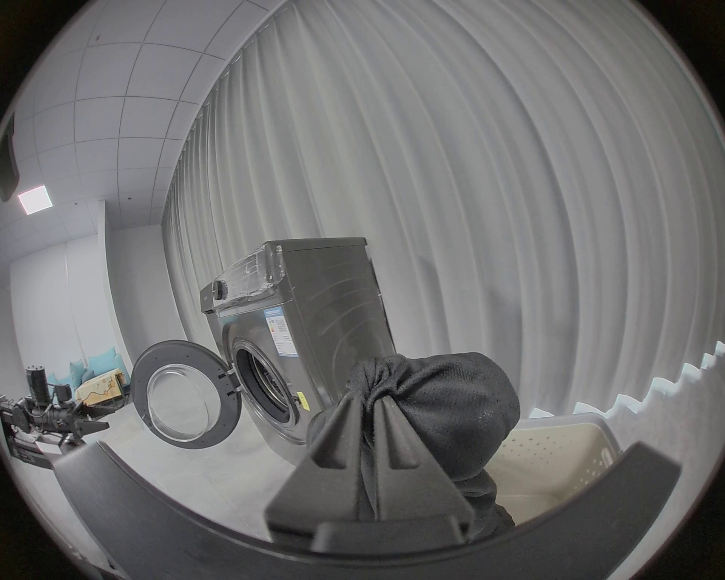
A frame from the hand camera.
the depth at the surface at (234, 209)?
1093 millimetres
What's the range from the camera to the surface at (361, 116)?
606 millimetres
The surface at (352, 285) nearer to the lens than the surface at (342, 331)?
no
